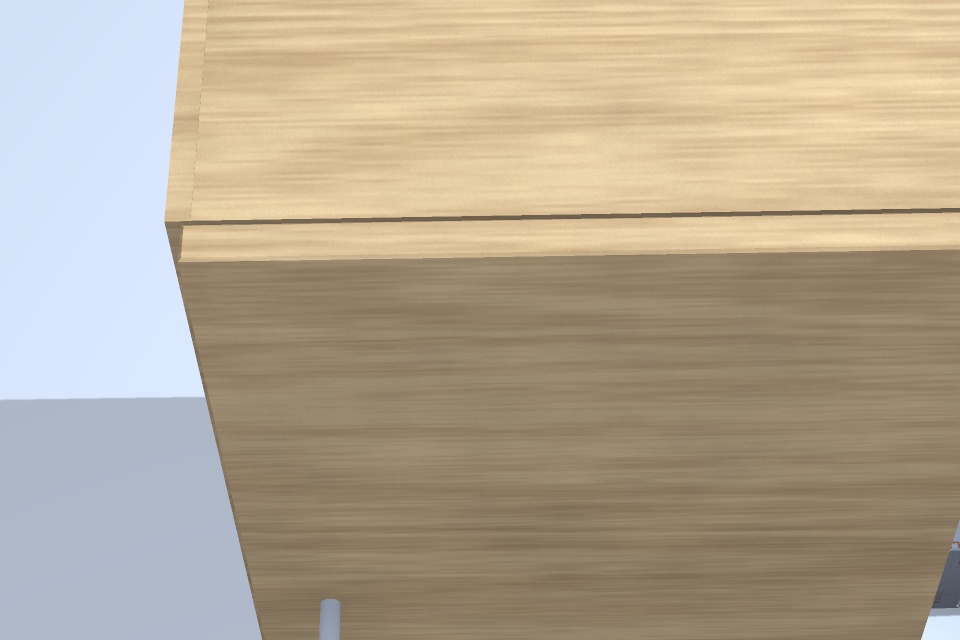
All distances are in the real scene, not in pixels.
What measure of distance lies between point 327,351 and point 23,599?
585 millimetres

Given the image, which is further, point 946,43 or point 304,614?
point 304,614

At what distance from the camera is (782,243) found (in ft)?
2.251

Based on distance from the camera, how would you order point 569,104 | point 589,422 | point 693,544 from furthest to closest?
point 693,544
point 589,422
point 569,104

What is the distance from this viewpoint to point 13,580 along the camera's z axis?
1265 mm

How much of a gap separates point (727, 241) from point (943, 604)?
607 mm

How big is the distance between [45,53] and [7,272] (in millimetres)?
177

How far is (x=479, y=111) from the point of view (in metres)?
0.718

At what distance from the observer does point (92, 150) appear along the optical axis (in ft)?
4.710

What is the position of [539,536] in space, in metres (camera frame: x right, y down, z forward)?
(0.022, 0.081, 0.837)

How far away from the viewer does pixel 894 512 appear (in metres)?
0.822

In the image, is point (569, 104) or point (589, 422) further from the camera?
point (589, 422)

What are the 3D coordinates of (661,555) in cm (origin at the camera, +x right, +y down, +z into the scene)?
(6.9, 8.9, 85.0)

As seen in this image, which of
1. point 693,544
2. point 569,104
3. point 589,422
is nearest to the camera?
point 569,104

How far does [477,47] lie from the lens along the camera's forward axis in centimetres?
73.3

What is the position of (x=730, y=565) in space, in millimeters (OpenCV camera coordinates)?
(96, 94, 857)

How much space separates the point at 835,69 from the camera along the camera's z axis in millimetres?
724

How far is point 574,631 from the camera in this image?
2.964ft

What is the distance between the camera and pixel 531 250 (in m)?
0.687

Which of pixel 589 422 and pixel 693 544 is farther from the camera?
pixel 693 544

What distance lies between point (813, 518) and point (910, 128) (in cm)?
17.8

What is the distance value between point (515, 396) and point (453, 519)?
0.088 metres

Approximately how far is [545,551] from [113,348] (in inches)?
22.26
